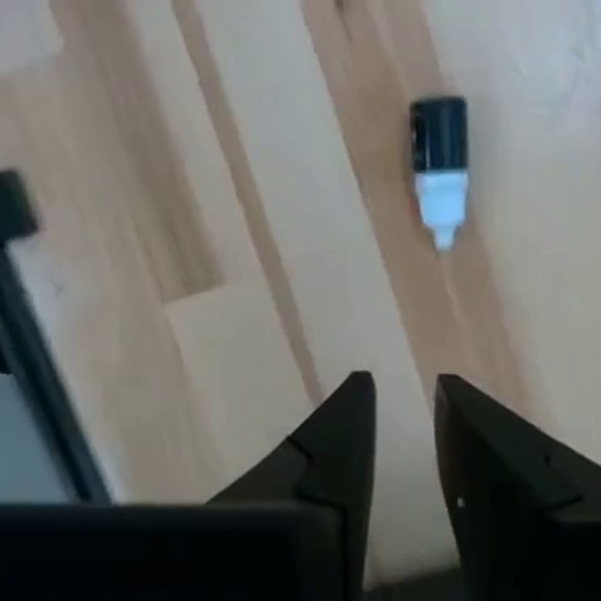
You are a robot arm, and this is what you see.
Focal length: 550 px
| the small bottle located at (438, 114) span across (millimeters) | 17 |
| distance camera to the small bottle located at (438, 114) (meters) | 0.177 |
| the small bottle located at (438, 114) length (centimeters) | 5.1 |
